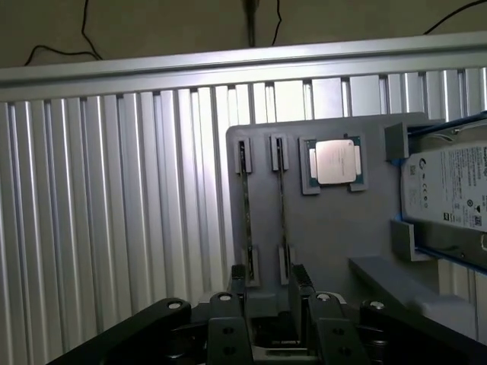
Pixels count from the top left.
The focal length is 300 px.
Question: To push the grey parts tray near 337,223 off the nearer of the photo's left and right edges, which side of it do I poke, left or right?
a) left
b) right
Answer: a)

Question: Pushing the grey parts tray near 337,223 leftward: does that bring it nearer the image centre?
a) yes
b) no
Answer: a)

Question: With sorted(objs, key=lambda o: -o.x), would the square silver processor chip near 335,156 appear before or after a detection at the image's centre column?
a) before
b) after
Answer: a)

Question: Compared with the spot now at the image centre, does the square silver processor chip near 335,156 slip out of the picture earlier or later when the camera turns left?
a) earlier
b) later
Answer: a)

